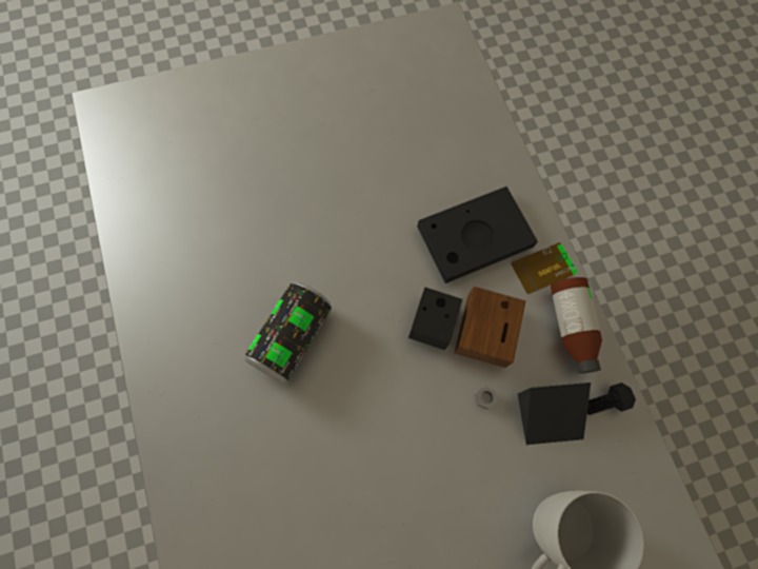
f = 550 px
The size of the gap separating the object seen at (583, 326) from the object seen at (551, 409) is 2 centimeters.
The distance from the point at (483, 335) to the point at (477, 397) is 8 centimeters.
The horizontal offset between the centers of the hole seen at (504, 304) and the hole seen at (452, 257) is 10 centimeters.
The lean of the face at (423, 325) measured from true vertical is 90°.
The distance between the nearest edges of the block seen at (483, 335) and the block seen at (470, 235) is 3 centimeters.
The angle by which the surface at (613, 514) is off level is 87°.
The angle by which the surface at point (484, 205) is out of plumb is 90°.
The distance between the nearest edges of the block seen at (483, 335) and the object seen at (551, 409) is 4 centimeters.
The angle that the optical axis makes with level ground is 71°.
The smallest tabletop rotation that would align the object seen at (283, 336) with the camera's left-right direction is 61°.
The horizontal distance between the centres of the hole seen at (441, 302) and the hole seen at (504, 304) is 9 centimeters.
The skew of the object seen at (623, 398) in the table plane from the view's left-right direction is 17°.
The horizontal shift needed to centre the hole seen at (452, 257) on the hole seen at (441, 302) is 8 centimeters.
